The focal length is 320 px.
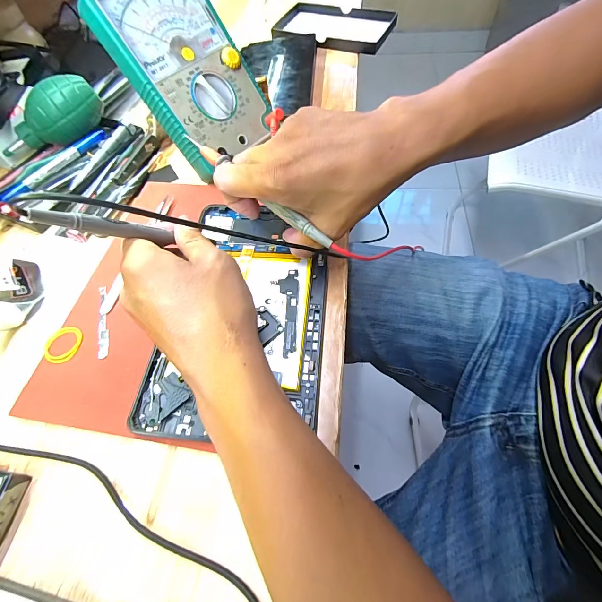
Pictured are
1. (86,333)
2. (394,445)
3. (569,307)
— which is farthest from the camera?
(394,445)

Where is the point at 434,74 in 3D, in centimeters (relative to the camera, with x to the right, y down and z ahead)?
(88.4, -149.8, 212.9)

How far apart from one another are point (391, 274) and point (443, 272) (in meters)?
0.061

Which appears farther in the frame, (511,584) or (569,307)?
(569,307)

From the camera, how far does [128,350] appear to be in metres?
0.245

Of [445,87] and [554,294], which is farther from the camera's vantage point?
[554,294]

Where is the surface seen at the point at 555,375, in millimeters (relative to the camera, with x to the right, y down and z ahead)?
(244, 72, 308)

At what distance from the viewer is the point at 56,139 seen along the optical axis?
0.380m

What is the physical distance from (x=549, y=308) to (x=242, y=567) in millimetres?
391

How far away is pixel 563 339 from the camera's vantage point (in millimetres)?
315

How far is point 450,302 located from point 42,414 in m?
0.377

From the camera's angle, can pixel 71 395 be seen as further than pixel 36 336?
No

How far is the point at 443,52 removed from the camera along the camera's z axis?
205.3cm

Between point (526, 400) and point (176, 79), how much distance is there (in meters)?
0.467

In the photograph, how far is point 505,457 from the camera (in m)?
0.332

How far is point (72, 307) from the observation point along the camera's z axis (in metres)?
0.272

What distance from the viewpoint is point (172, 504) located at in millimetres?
203

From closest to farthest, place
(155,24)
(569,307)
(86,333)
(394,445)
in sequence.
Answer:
(86,333)
(155,24)
(569,307)
(394,445)

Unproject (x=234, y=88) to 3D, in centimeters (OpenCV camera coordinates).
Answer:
(-6.7, -21.4, 32.4)

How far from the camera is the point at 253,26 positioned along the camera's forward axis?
79.6cm

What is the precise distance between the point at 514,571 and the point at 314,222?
1.197 ft

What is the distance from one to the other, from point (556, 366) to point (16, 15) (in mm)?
833

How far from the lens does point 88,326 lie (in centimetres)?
26.0
